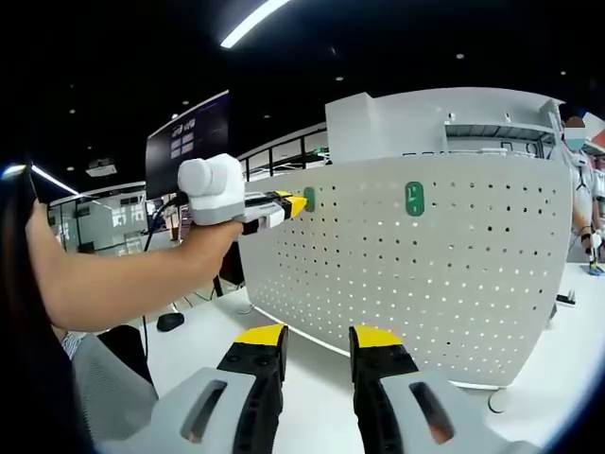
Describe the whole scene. A pale perforated panel stands on a white surface in a bright room with a dark ceiling. On the left, a person's arm reaches in with a white device that has a yellow tip. The two yellow-tipped fingers of a gripper are visible at the bottom.
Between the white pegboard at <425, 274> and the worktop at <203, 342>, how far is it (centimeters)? 51.1 cm
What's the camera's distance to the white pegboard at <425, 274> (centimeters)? 24.0 cm
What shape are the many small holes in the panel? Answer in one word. Round
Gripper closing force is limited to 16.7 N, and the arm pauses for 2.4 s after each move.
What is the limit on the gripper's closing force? The closing force is limited to 16.7 N.
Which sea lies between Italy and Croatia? The Adriatic Sea
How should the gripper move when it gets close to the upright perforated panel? Slowly, without knocking it over.
